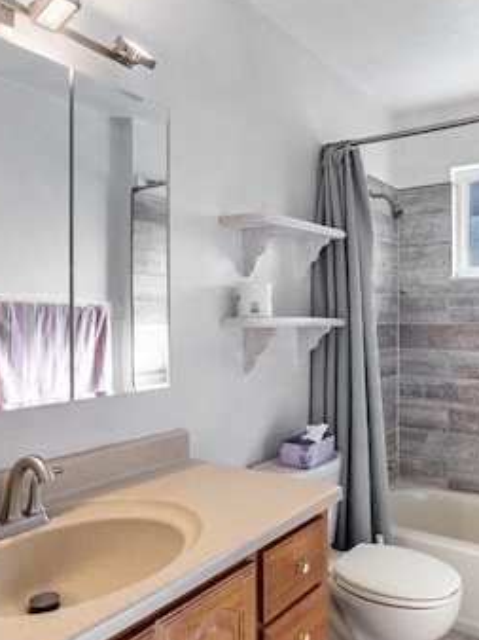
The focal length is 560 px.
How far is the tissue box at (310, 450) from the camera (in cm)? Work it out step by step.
Edge pixels: (278, 453), (336, 451)
Real size ≈ 22.6 cm
Size in pixels = √((336 - 278)² + (453 - 451)²) = 58 px
Depth = focal length × real size / size in pixels = 560 × 22.6 / 58 = 218.2 cm
